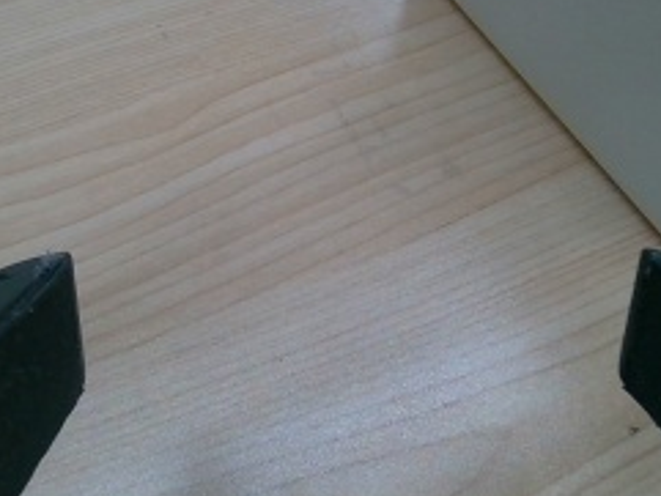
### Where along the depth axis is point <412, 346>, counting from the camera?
Around 0.156 m

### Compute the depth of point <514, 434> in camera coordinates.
Around 0.144 m

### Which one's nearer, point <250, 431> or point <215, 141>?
Point <250, 431>

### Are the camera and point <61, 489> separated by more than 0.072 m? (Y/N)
Y

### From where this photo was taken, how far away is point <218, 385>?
Around 0.150 m

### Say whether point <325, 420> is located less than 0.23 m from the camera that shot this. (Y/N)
Y

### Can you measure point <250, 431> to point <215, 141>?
Around 0.094 m

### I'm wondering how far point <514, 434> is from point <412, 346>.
Around 0.031 m

